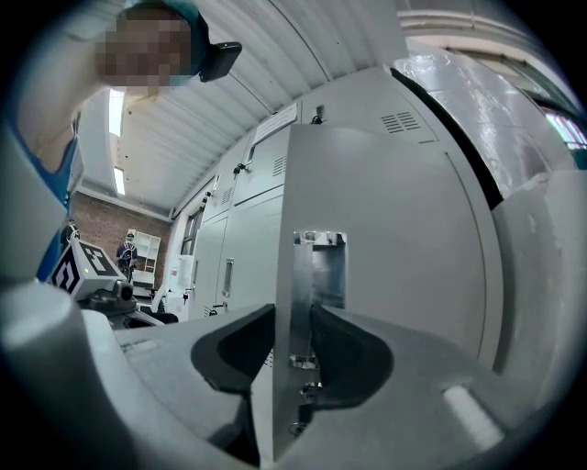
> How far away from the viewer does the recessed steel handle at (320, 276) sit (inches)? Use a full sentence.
Along the camera's viewing axis, the recessed steel handle at (320, 276) is 4.6 in out.
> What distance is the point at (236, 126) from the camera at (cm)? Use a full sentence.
The distance from the camera to the point at (236, 126) is 148.0 cm.
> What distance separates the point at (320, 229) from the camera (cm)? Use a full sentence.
The z-distance from the camera to the point at (320, 229) is 12.3 cm.
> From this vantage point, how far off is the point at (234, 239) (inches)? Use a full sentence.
The z-distance from the camera to the point at (234, 239) is 15.5 in.
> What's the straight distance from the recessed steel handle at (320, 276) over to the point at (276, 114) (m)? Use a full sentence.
The distance of the recessed steel handle at (320, 276) from the point at (276, 114) is about 0.696 m.
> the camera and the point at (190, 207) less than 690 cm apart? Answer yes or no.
yes
